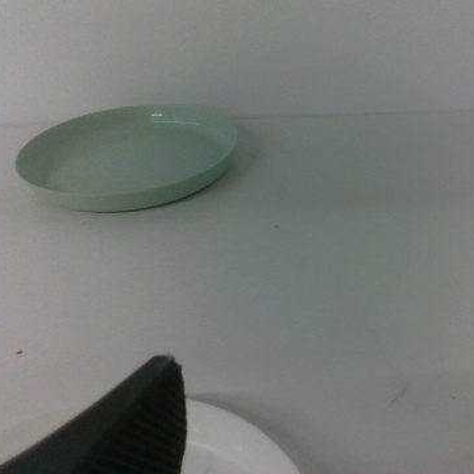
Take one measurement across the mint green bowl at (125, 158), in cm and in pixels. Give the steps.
Real size ≈ 18.2 cm
Edges: (19, 172), (235, 145)
Apparent size = sqrt((235 - 19)^2 + (172 - 145)^2) = 218 px
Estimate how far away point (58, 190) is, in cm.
50.3
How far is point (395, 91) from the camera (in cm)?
62.7
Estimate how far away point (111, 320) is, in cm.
35.6
